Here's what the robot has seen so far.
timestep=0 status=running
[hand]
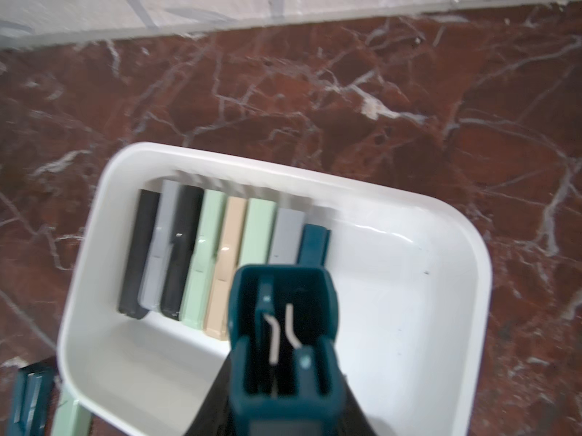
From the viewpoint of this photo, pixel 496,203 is 24.4cm away.
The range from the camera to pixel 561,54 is 24.7cm.
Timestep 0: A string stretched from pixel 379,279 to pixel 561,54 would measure 26.1cm.
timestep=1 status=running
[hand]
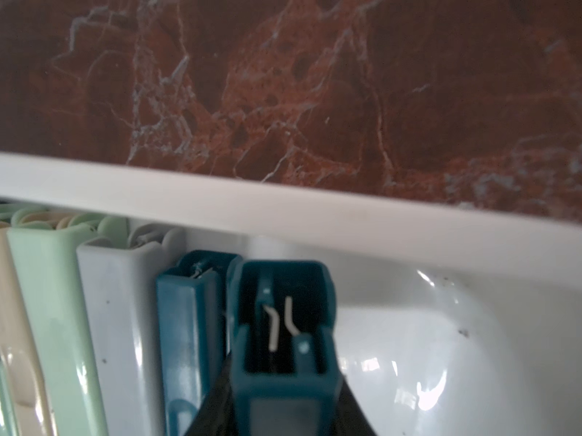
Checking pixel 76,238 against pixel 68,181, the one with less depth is pixel 68,181.
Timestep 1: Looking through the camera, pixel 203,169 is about 11.3cm away.
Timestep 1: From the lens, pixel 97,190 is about 4.1cm away.
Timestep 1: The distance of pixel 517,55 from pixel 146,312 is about 15.9cm.
